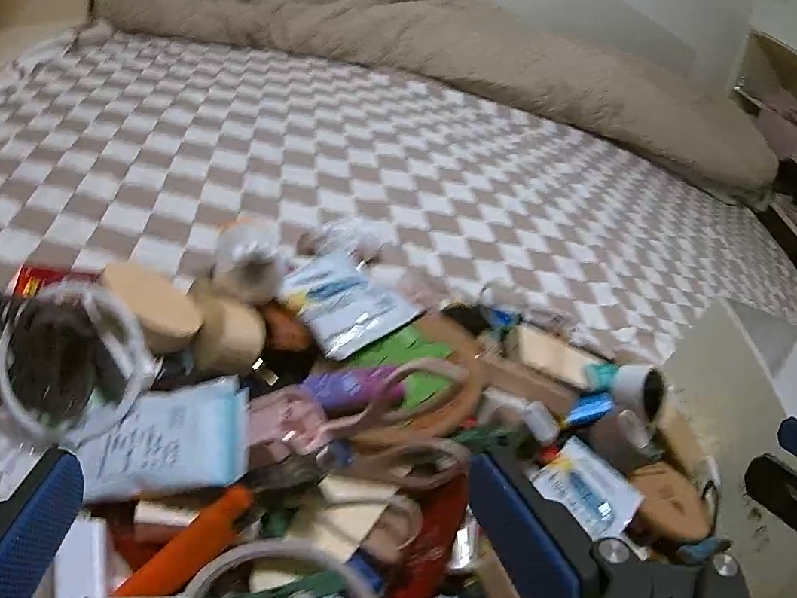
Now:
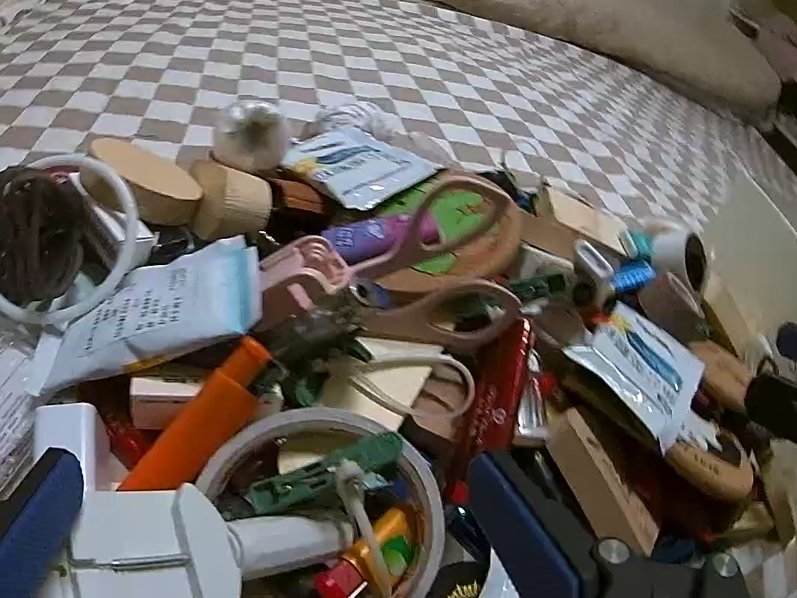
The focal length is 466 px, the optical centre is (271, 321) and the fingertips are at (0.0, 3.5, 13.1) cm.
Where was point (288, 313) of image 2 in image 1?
[268, 462]
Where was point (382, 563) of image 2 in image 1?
out of view
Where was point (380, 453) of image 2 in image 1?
[329, 585]
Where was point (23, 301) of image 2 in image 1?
[39, 413]
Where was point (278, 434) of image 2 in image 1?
[252, 557]
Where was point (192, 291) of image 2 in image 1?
[189, 434]
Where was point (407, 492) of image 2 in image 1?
out of view
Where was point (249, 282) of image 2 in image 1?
[237, 434]
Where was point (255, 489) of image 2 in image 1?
out of view
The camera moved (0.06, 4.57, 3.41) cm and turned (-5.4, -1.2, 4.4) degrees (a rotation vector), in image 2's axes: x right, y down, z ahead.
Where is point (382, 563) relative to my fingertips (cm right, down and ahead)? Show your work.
Match in image 1: out of view, so can't triangulate
Depth: about 13.6 cm
Right of the camera: about 3.7 cm
Down from the camera: about 8.0 cm
From the fingertips = (right, down, depth) - fingertips = (3.7, 8.0, 13.6) - (0.0, 3.5, 13.1) = (3.7, 4.5, 0.5) cm
Between the fingers? no
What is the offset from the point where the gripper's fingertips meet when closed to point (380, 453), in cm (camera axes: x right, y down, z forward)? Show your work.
Match in image 1: (329, 585)
Lens distortion: too large to triangulate
Depth: about 13.6 cm
Right of the camera: about 3.3 cm
Down from the camera: about 4.1 cm
From the fingertips = (right, down, depth) - fingertips = (3.3, 4.1, 13.6) - (0.0, 3.5, 13.1) = (3.3, 0.6, 0.5) cm
Between the fingers? maybe
